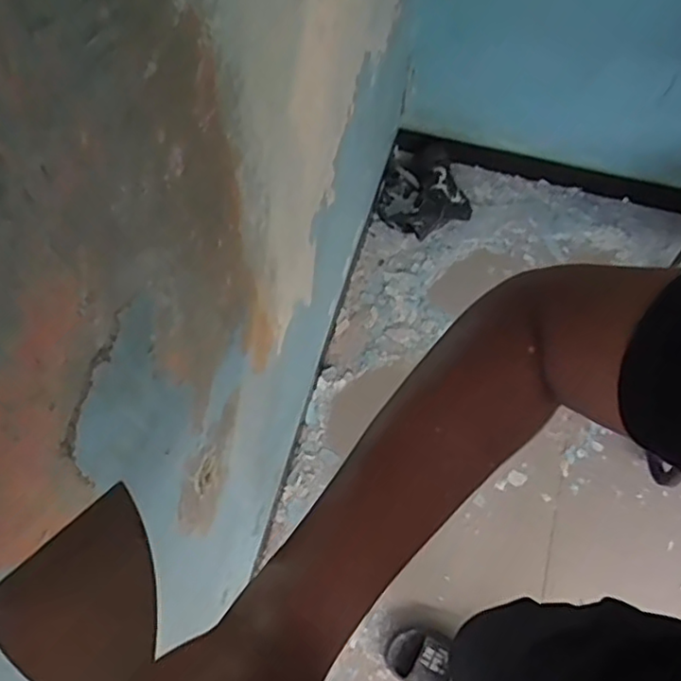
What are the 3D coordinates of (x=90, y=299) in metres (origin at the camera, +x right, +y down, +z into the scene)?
(-0.151, -0.025, 0.395)

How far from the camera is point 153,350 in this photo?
20.15 inches

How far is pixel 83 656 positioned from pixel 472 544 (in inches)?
48.49

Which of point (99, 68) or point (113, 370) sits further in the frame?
point (113, 370)

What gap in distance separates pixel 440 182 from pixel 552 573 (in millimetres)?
975

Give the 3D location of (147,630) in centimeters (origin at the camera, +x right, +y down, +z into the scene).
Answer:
(-9.7, 14.6, 32.7)

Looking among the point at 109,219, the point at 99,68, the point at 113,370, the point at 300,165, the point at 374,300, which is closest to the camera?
the point at 99,68

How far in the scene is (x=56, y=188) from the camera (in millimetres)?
332

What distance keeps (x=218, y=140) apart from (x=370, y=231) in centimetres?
116.1

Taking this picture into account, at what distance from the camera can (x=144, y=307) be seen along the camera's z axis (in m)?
0.474

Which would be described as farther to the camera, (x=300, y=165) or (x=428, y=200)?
(x=428, y=200)

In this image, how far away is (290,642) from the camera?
1.025ft

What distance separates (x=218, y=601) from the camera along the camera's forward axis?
41.58 inches

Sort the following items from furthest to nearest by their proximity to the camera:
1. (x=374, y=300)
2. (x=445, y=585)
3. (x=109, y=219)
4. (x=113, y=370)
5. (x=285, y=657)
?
(x=374, y=300)
(x=445, y=585)
(x=113, y=370)
(x=109, y=219)
(x=285, y=657)

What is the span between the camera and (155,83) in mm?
403

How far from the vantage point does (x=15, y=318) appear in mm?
327

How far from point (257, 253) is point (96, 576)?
17.84 inches

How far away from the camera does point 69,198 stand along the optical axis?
34.6cm

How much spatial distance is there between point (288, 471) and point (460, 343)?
1.151 m

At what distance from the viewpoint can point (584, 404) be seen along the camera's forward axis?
34.4 cm

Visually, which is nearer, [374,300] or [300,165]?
[300,165]

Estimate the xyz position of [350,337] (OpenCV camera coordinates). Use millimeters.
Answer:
(25, -8, 1587)

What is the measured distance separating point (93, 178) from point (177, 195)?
119mm
